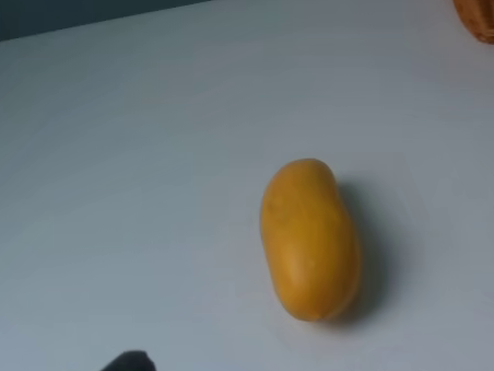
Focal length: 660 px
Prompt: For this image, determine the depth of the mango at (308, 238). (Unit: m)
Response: 0.402 meters

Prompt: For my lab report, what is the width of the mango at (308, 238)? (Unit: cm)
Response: 5.8 centimeters

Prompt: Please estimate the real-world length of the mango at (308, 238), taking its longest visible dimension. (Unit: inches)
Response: 4.4 inches

